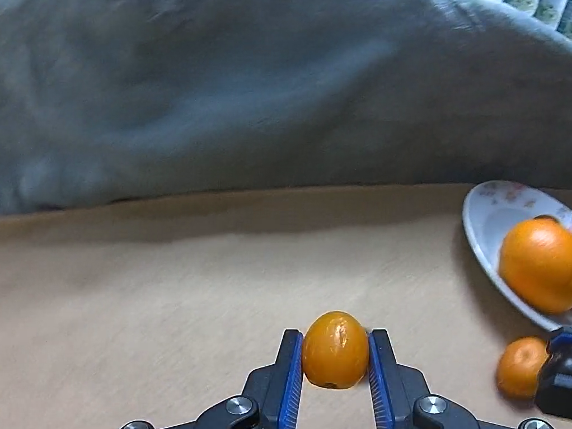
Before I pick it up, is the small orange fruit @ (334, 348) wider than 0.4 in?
yes
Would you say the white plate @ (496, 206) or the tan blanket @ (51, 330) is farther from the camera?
white plate
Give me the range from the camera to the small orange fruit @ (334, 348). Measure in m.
0.110
